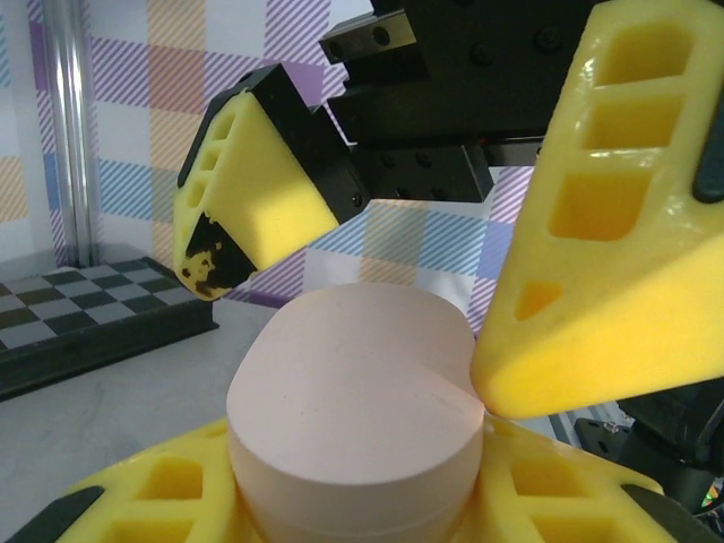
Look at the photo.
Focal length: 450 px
The pink case @ column 351, row 396 appears at a camera distance of 0.06 m.
Measured point to point, the pink case @ column 351, row 396 and the surface at column 480, row 412 are 0.02 m apart.
The surface at column 238, row 399 lies at roughly 0.06 m from the camera.
